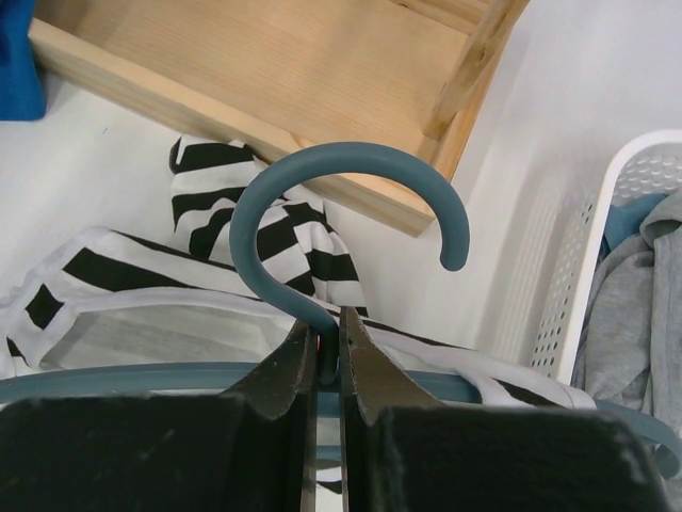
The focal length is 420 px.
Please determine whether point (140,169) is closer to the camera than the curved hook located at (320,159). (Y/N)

N.

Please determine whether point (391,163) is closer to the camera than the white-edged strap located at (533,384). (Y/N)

Y.

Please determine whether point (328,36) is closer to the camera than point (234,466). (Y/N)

N.

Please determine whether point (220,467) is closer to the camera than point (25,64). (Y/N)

Y.

